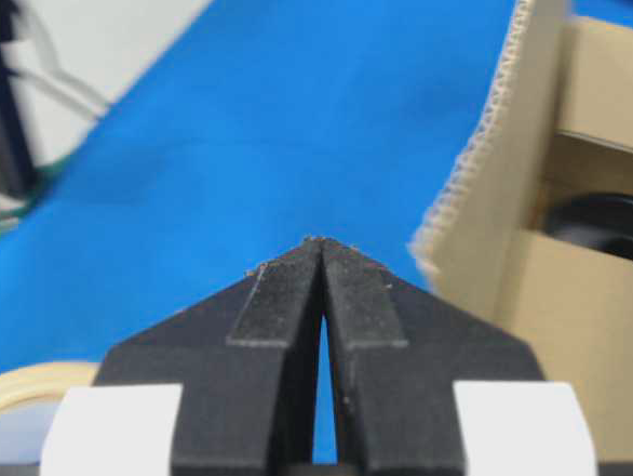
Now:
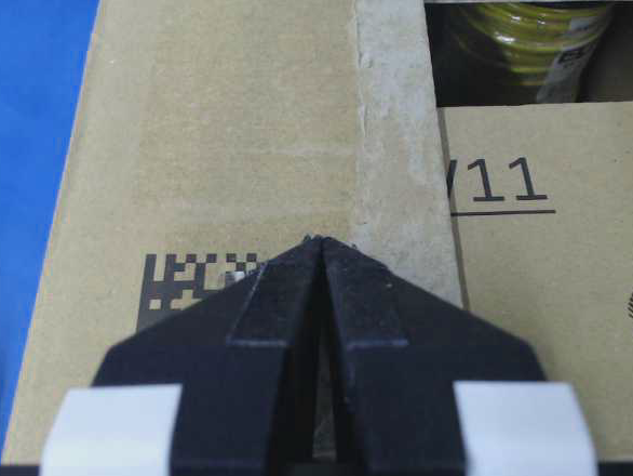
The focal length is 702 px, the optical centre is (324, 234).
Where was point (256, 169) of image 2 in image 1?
[628, 373]
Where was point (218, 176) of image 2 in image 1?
[599, 370]
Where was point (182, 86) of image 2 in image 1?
[570, 288]
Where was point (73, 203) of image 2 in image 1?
hidden
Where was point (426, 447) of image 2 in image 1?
on the gripper
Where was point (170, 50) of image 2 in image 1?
[560, 257]
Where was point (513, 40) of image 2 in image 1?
out of view
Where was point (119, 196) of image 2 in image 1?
hidden
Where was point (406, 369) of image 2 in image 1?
on the gripper
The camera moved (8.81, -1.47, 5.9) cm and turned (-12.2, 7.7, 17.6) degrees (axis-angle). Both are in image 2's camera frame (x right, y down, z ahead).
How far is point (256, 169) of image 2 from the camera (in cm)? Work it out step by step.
Same point in image 1: (628, 373)
Lens distortion: small
Without the rotation = (628, 373) rotated by (12.2, -7.7, -17.6) degrees = (525, 142)
Shift in x = 525 - 256 = 269 px
Pixels from centre = 525 - 324 = 201 px
Depth = (focal length × move right - pixels from centre × move ahead) / shift = (702 × 8.81 - 201 × 5.9) / 269 = (6184.62 - 1185.9) / 269 = 4998.72 / 269 = 18.6 cm
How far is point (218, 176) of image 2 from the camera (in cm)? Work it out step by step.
Same point in image 1: (599, 370)
Lens distortion: small
Without the rotation = (599, 370) rotated by (12.2, -7.7, -17.6) degrees = (499, 148)
Shift in x = 499 - 218 = 281 px
Pixels from centre = 499 - 324 = 175 px
Depth = (focal length × move right - pixels from centre × move ahead) / shift = (702 × 8.81 - 175 × 5.9) / 281 = (6184.62 - 1032.5) / 281 = 5152.12 / 281 = 18.3 cm
